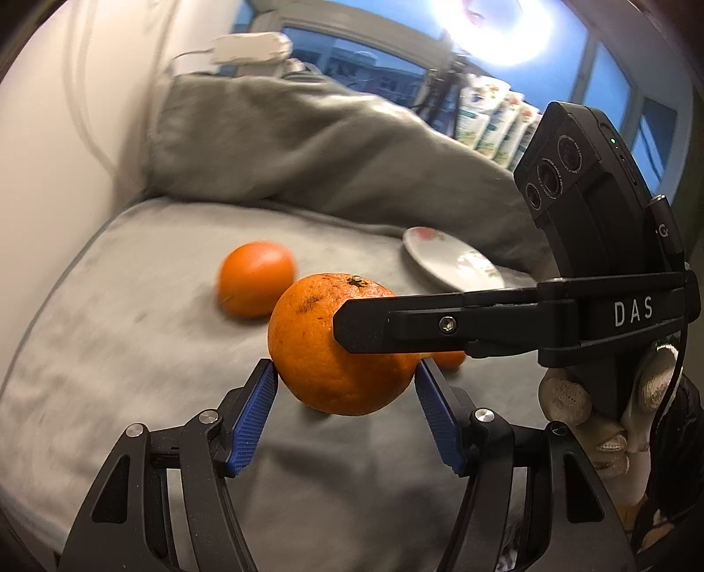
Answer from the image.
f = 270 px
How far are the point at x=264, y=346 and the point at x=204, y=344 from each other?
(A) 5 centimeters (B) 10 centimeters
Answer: A
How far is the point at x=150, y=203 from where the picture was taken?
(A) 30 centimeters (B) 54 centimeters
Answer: A
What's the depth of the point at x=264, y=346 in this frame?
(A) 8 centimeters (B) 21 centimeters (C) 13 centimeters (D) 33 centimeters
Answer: B
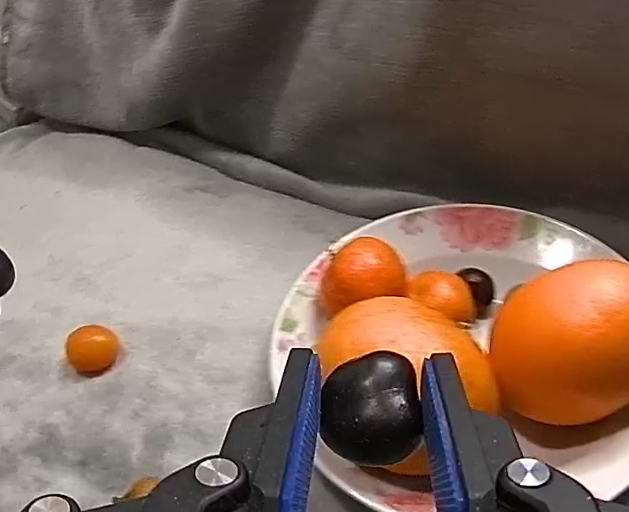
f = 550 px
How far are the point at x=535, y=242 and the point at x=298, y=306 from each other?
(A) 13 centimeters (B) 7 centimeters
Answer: A
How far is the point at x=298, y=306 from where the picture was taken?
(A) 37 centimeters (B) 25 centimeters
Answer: B
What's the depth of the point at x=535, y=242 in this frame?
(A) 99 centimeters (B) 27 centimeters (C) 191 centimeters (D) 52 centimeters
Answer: B
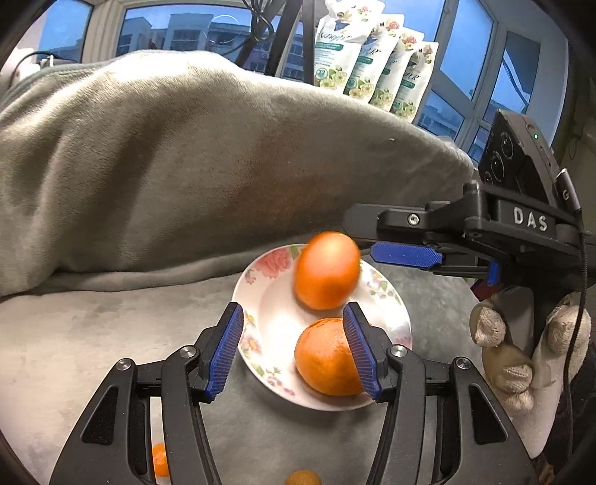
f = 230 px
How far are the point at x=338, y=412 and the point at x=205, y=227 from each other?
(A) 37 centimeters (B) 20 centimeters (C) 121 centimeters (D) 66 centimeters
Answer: B
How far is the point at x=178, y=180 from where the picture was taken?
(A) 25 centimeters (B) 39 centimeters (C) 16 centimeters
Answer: C
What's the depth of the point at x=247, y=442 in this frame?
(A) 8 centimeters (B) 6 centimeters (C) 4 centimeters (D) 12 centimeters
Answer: D
